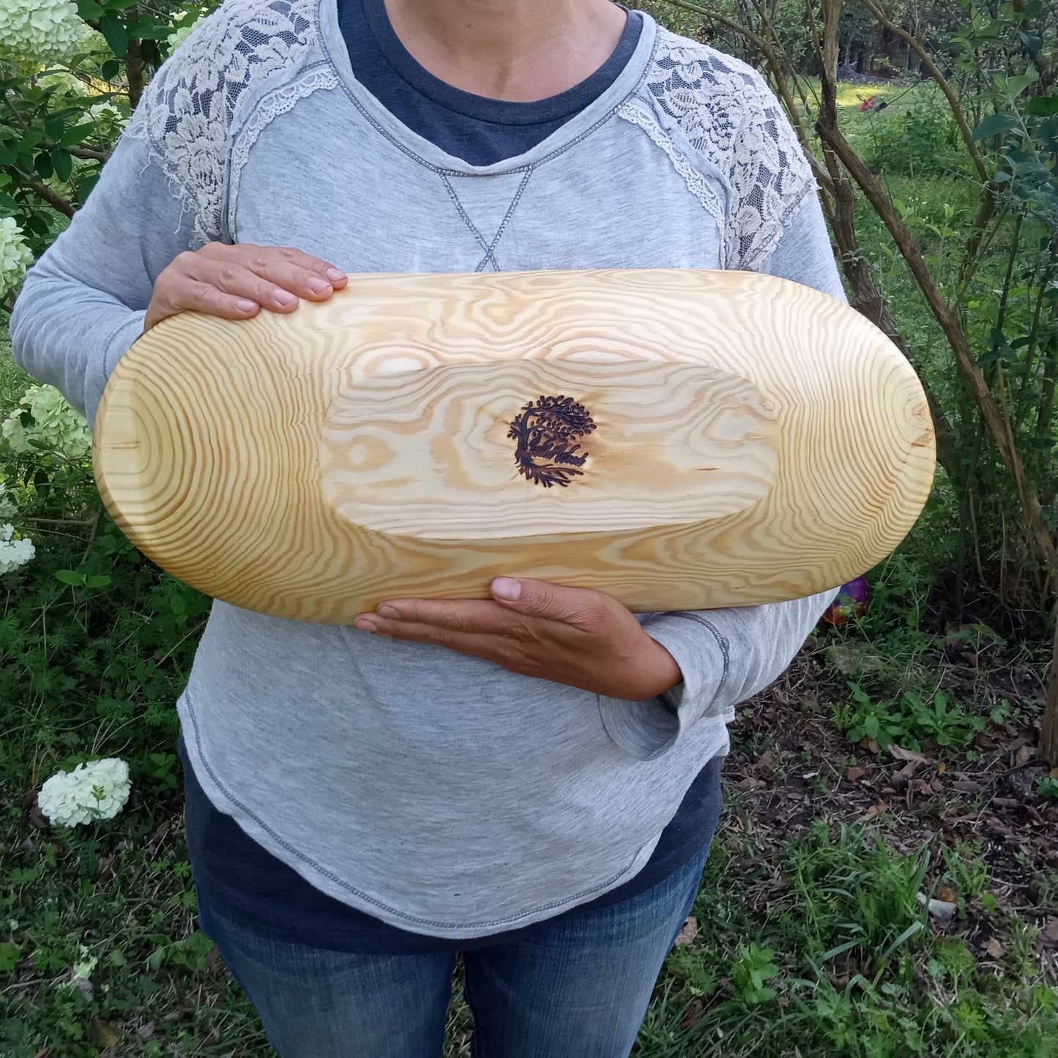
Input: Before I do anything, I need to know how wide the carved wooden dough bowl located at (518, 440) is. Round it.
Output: 17 centimeters
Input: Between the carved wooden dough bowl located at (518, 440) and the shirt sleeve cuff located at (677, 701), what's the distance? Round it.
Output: 19 centimeters
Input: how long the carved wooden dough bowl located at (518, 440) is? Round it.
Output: 49 centimeters
